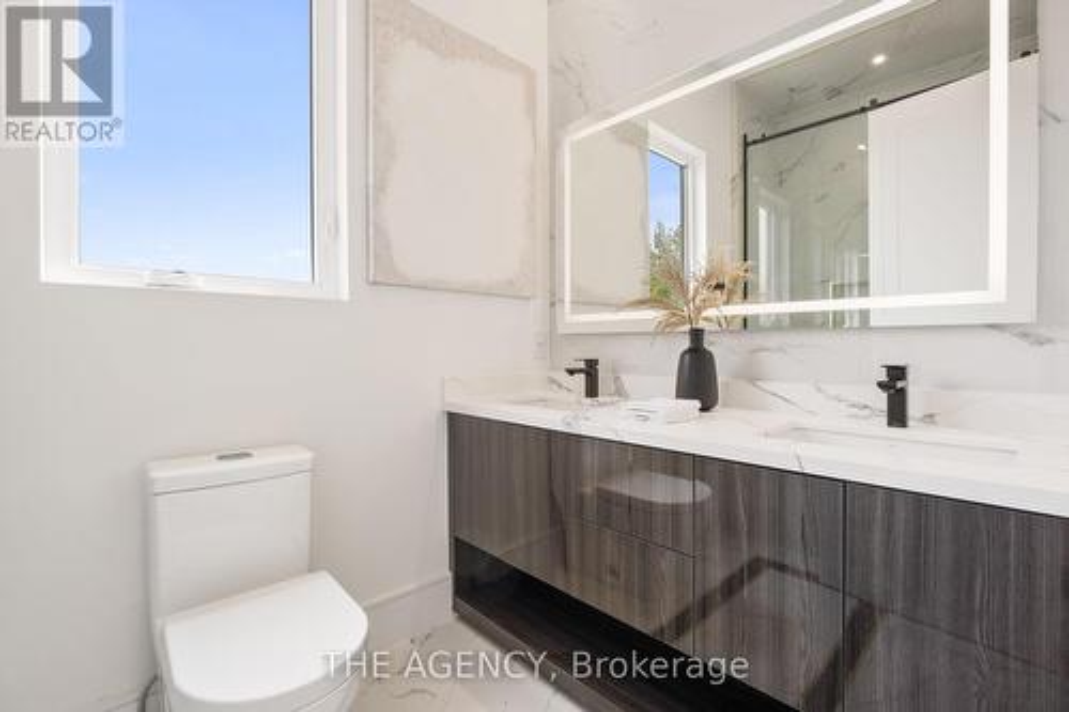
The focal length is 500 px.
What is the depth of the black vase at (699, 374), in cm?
165.1
